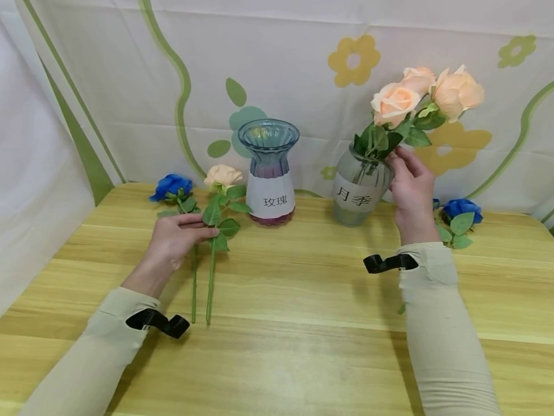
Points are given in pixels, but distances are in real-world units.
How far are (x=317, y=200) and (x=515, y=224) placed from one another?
457 mm

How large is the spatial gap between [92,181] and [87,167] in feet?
0.125

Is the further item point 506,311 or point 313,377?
point 506,311

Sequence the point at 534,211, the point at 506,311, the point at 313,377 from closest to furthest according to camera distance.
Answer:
the point at 313,377
the point at 506,311
the point at 534,211

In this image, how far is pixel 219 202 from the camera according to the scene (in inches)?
21.00

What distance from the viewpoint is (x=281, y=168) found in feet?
1.539

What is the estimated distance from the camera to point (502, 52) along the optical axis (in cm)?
38.5

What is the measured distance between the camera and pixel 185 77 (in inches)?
18.77

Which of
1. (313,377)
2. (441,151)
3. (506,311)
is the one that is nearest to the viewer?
(313,377)

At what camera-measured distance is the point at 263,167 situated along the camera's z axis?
45.9 cm

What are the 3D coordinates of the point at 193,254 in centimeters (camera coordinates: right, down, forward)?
(-15.6, 9.8, 51.3)

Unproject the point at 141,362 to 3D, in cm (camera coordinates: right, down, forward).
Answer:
(-18.9, 24.0, 38.6)

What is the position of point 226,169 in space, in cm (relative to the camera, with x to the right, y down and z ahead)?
(-10.7, -8.9, 57.4)

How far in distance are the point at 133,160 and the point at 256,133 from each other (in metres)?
0.347

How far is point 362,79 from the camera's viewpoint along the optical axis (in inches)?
17.15

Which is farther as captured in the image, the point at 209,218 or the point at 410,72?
the point at 209,218

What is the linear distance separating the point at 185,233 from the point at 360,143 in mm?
339

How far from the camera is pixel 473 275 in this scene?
0.484 metres

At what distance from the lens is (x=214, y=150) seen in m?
0.581

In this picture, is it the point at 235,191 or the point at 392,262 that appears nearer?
the point at 392,262

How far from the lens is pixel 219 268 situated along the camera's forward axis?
1.629 feet

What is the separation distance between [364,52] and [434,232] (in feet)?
1.040

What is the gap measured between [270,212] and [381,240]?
0.792ft
